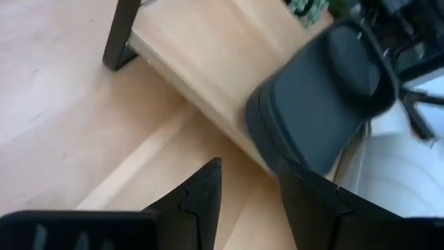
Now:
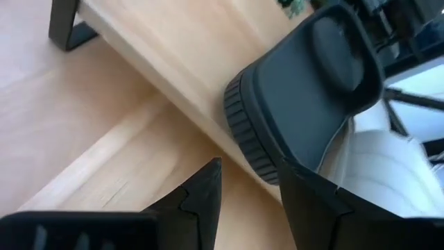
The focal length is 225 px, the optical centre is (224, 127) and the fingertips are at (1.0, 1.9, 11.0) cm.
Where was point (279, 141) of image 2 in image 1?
[291, 145]
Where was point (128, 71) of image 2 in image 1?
[163, 85]
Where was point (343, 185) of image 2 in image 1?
[360, 184]
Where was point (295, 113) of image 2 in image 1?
[310, 119]
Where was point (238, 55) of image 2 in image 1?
[257, 68]
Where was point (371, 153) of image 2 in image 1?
[387, 155]
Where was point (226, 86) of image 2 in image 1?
[248, 95]
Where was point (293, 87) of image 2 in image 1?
[307, 96]
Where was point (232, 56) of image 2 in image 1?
[253, 69]
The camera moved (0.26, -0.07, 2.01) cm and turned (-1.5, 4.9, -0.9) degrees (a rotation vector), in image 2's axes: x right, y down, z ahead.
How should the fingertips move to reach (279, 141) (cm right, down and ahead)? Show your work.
Match in image 1: (291, 145)
Lens distortion: small
Corrected for the turn = (291, 145) rotated by (1.5, -4.9, 0.9) degrees = (270, 140)
Disparity in x = 270 − 279 = -9 px, too small to triangulate
Depth ≈ 12.1 cm
Right of the camera = (x − centre x) × depth / focal length = (279 − 224) × 12.1 / 225 = 3.0 cm
Down from the camera = (y − centre y) × depth / focal length = (141 − 127) × 12.1 / 225 = 0.8 cm
Offset = (right, down, depth) − fingertips = (3.0, 0.8, 12.1) − (1.0, 1.9, 11.0) = (2.0, -1.1, 1.1) cm
Would the fingertips close on that exact spot? maybe
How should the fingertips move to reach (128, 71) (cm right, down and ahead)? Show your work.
Match in image 1: (163, 85)
Lens distortion: small
Corrected for the turn = (163, 85) rotated by (1.5, -4.9, 0.9) degrees = (142, 76)
Disparity in x = 142 − 128 = 14 px
Pixels from centre = 142 − 224 = -82 px
Depth = (focal length × move right − pixels from centre × move ahead) / disparity = (225 × 0.26 − (-82) × 2.01) / 14 = (58.5 − (-164.82)) / 14 = 223.32 / 14 = 16.0 cm
Right of the camera = (x − centre x) × depth / focal length = (128 − 224) × 16.0 / 225 = -6.8 cm
Down from the camera = (y − centre y) × depth / focal length = (71 − 127) × 16.0 / 225 = -4.0 cm
Offset = (right, down, depth) − fingertips = (-6.8, -4.0, 16.0) − (1.0, 1.9, 11.0) = (-7.8, -5.9, 5.0) cm
Would the fingertips close on that exact spot? no
